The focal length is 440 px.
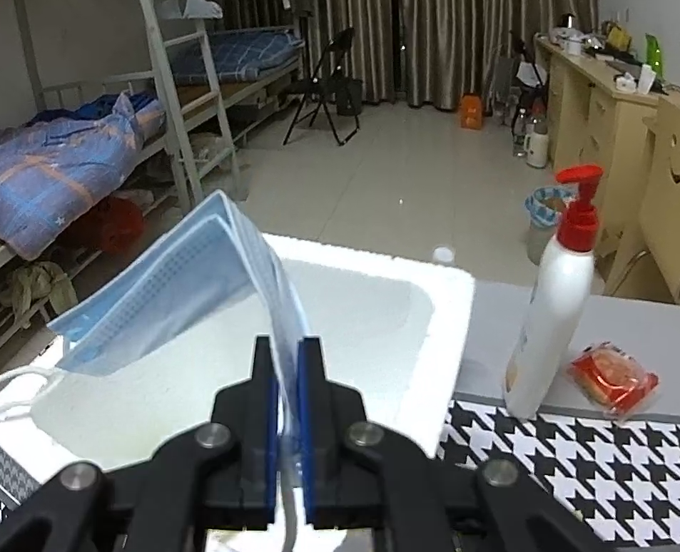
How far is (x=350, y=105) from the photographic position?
3.134 metres

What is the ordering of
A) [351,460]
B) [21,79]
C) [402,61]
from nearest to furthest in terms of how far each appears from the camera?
[351,460] → [21,79] → [402,61]

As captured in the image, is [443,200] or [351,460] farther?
[443,200]

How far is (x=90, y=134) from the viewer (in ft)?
4.341

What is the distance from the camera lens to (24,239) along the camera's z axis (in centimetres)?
106.1

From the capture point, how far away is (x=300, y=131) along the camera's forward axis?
3083 millimetres

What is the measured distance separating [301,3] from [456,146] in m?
1.688

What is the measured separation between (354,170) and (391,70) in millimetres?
1521

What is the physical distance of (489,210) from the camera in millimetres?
2074

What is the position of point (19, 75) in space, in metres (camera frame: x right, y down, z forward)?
(-1.764, -1.094, 1.761)

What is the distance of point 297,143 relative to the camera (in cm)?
288.1

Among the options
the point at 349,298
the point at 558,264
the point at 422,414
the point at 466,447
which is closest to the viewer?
the point at 422,414

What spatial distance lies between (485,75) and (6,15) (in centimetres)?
345.1

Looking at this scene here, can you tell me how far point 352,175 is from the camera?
7.962 feet

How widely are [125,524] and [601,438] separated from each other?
0.356 m

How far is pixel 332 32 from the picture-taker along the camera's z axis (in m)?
3.300

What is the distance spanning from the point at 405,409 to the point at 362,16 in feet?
12.215

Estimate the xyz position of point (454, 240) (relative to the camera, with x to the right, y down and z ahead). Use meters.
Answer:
(0.507, -0.148, 1.881)

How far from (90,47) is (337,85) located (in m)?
1.790

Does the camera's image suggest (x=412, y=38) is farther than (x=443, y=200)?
Yes

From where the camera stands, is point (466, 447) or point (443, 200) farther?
point (443, 200)

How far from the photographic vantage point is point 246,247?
12.6 cm

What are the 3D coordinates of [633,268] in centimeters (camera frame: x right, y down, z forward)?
(97.9, 0.0, 121.2)
